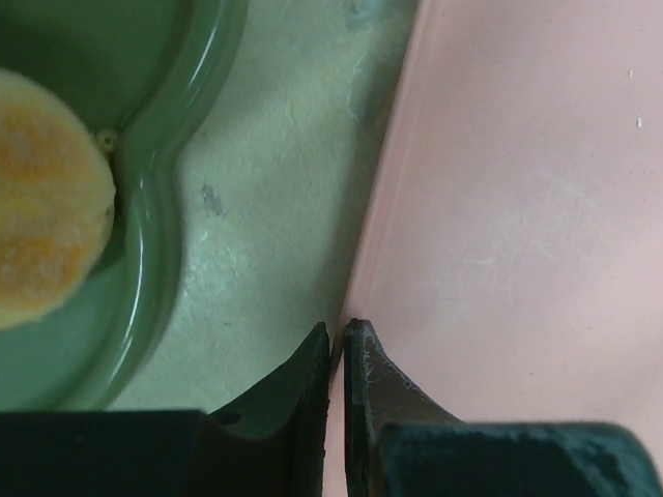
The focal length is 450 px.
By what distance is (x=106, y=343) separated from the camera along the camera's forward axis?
14.6 cm

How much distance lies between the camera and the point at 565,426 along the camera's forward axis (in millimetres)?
32

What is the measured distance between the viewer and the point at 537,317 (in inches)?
6.08

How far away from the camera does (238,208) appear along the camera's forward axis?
0.474 ft

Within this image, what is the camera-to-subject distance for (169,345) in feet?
0.503

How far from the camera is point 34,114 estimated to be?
0.108 m

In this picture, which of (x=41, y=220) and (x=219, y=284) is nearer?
(x=41, y=220)

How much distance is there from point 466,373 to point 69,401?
134 millimetres

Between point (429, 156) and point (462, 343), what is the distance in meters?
0.067

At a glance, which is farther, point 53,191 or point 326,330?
point 326,330

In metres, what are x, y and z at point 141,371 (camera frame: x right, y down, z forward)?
(-0.064, 0.041, 0.155)

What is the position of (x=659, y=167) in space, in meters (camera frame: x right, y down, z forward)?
(0.113, -0.028, 0.144)

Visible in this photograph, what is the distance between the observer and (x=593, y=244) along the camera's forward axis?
149mm

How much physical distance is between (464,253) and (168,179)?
3.83 inches

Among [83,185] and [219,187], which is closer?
[83,185]

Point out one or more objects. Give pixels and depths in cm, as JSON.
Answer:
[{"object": "tray", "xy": [566, 207], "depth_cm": 14.6}]

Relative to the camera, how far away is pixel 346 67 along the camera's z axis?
0.136m
